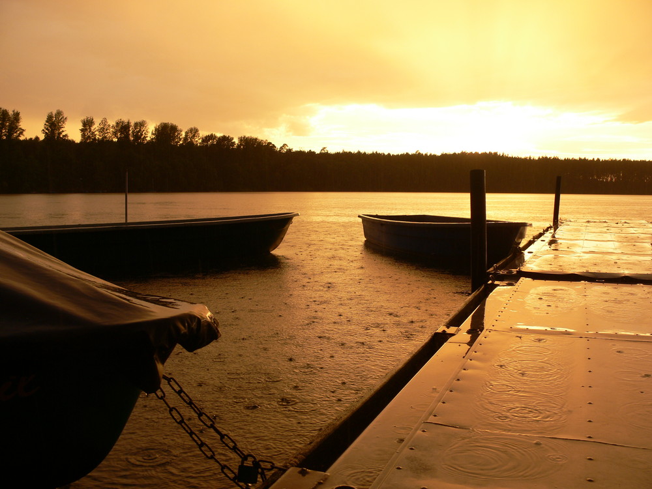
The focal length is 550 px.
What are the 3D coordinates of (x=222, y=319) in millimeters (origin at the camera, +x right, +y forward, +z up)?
(-1683, 8883, -1226)

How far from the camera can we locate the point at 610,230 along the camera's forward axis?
20.2 m

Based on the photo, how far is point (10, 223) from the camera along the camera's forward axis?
36312 millimetres

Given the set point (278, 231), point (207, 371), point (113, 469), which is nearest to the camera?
point (113, 469)

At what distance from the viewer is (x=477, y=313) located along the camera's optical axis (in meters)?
6.16

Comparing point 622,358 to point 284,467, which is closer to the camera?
point 284,467

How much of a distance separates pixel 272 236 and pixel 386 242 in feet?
13.6

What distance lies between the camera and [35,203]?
71.3m

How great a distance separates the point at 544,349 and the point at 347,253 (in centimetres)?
1539

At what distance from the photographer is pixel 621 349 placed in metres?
4.45

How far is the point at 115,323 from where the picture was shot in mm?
2531

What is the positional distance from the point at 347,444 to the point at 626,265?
8336 millimetres

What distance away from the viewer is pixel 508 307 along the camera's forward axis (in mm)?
6320

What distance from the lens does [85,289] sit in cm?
279

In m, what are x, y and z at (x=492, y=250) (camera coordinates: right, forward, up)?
(4.60, 15.07, -0.17)

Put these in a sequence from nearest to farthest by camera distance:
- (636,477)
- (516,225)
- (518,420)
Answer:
(636,477), (518,420), (516,225)

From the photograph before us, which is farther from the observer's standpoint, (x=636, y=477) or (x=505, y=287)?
(x=505, y=287)

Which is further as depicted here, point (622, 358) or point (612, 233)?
point (612, 233)

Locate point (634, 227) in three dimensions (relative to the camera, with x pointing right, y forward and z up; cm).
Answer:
(1238, 2188, 67)

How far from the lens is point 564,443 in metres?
2.84

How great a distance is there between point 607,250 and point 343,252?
9535 mm

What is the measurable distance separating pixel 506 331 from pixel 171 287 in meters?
9.15

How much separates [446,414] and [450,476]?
71 cm
